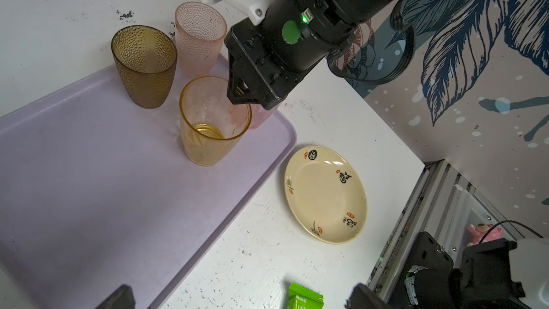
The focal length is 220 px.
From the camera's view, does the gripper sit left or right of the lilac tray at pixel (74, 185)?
Right
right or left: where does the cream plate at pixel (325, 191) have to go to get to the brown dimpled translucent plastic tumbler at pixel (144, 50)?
Left
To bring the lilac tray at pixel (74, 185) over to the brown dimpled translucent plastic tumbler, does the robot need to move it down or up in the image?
Up
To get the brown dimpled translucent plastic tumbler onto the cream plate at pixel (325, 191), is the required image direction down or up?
Down
